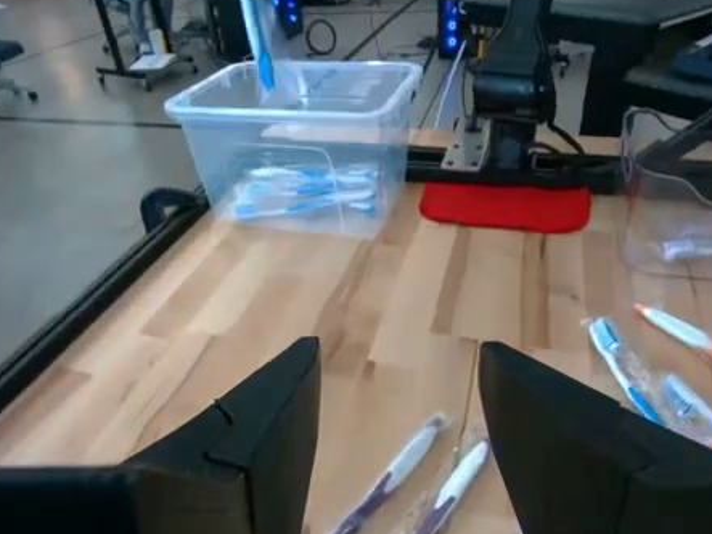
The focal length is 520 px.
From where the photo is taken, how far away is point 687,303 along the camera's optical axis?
0.461 meters

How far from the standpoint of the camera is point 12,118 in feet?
12.189

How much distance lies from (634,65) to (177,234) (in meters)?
0.716

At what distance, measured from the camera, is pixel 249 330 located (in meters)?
0.475

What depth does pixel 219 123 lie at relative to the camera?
538 mm

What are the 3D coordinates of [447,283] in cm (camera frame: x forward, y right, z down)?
(50.9, 8.9, 1.7)

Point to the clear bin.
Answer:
[302, 129]

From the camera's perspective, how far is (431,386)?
15.98 inches

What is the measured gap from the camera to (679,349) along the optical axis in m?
0.418

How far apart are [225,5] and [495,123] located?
13.326ft

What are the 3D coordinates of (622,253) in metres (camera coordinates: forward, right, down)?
(0.529, 0.271, -0.014)

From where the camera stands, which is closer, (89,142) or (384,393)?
(384,393)

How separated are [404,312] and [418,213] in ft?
0.591

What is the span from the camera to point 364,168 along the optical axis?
0.535 m

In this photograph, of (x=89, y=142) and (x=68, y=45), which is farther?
(x=68, y=45)

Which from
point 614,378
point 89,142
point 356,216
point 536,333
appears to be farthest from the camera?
point 89,142

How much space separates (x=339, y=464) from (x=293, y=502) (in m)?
0.292

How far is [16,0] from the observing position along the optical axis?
5109 mm
